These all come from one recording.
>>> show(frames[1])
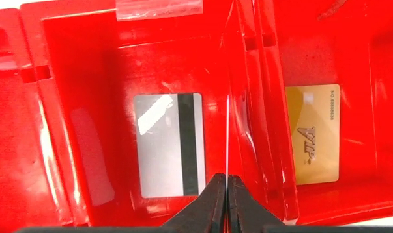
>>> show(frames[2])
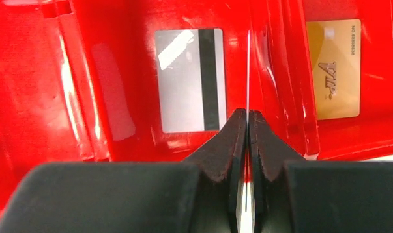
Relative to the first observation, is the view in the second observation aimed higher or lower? lower
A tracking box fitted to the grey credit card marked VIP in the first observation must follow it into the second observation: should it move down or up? up
